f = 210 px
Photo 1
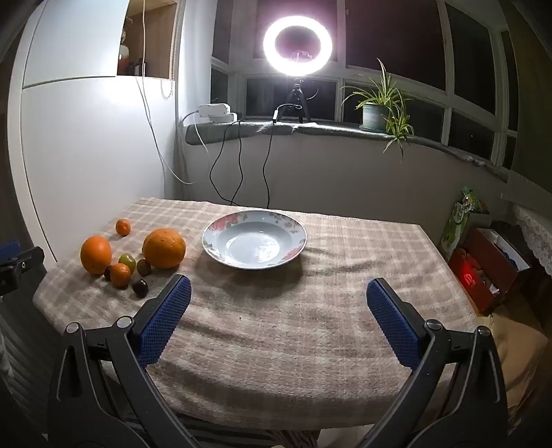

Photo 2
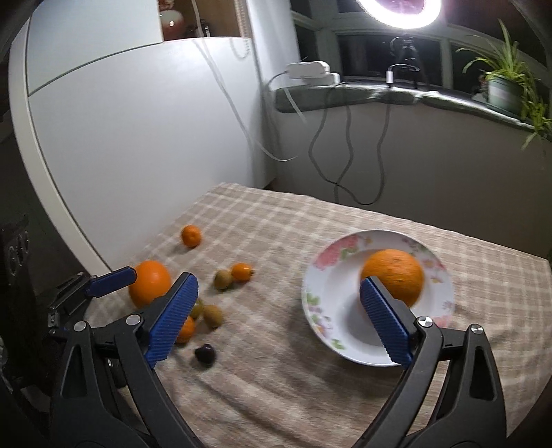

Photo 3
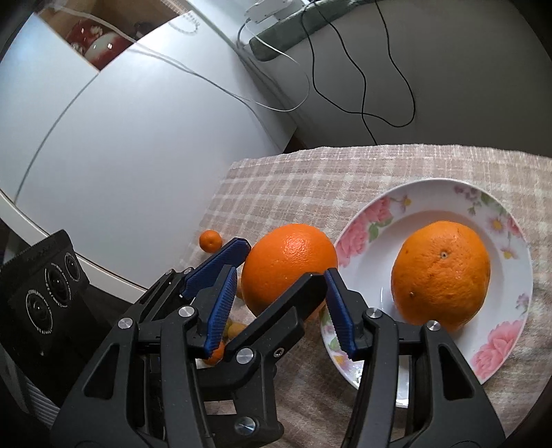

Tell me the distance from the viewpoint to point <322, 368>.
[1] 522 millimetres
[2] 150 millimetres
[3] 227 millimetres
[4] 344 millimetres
[2] 150 millimetres
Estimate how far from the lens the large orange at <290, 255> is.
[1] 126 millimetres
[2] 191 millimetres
[1] 126 millimetres
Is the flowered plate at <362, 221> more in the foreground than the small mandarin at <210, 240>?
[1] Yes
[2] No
[1] Yes
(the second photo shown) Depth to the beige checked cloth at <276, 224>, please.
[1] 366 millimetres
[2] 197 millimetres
[1] 366 millimetres
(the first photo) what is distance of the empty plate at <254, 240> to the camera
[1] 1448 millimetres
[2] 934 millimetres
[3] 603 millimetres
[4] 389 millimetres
[4] 389 millimetres
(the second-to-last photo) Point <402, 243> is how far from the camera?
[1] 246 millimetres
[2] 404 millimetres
[1] 246 millimetres
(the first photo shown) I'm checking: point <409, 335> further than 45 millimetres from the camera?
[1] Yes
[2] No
[1] Yes
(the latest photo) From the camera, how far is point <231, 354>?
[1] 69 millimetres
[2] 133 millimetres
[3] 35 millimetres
[1] 69 millimetres
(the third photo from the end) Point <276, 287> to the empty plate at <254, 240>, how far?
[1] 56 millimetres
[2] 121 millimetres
[2] 121 millimetres
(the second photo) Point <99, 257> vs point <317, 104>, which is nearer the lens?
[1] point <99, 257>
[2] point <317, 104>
[1] point <99, 257>
